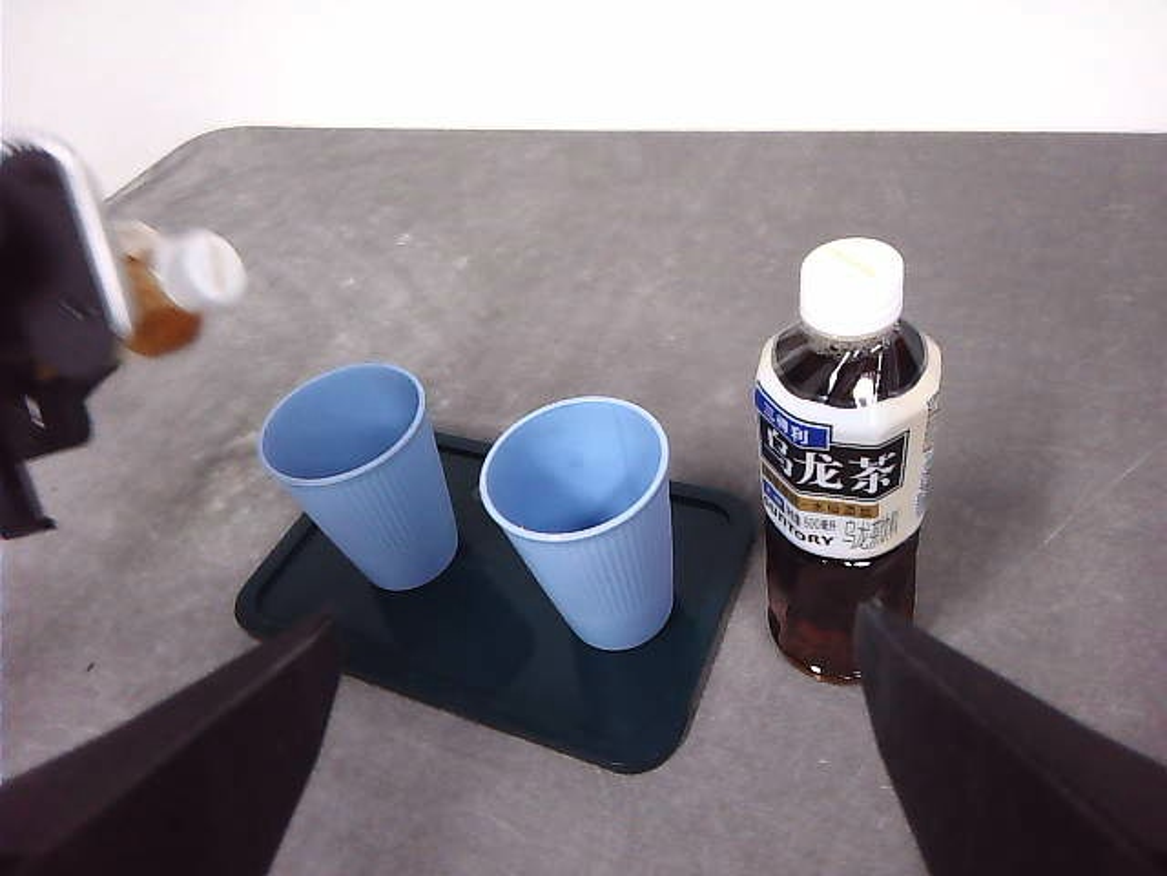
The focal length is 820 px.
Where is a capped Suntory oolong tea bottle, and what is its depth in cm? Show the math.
Pixel: (843, 466)
Edge pixels: (758, 449), (929, 470)
Apparent span = sqrt((929 - 758)^2 + (470 - 449)^2) = 172 px
Physical span ≈ 5.8 cm
Distance from the camera = focal length * physical span / apparent span = 820 * 5.8 / 172 = 27.7 cm
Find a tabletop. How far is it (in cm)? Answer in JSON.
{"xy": [547, 238], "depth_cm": 67.9}
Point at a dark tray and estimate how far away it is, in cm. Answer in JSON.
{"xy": [702, 630], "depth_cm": 40.1}
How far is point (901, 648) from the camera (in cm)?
10.4
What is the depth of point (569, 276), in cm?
63.7
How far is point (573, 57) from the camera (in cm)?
75.3
